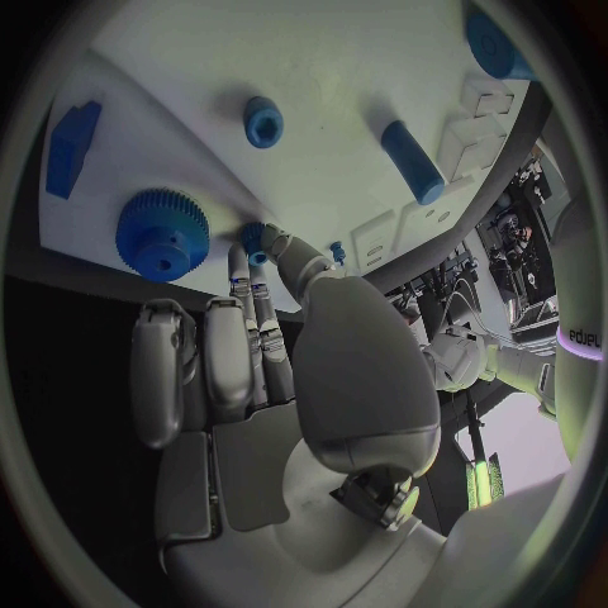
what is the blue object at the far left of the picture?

It's an angular blue block with flat faces, lying on the white surface.

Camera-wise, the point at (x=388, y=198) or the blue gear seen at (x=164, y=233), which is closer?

The blue gear seen at (x=164, y=233).

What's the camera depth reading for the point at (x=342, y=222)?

15 centimetres.

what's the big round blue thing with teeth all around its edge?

It's a large blue spur gear with a hub in the middle.

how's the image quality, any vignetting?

Yes, it's a fisheye view with dark, heavily vignetted corners and fairly dim lighting.

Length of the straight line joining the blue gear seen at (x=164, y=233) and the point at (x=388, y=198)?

18 centimetres.

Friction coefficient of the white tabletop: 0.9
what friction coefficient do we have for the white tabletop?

The white tabletop's friction coefficient is 0.9.

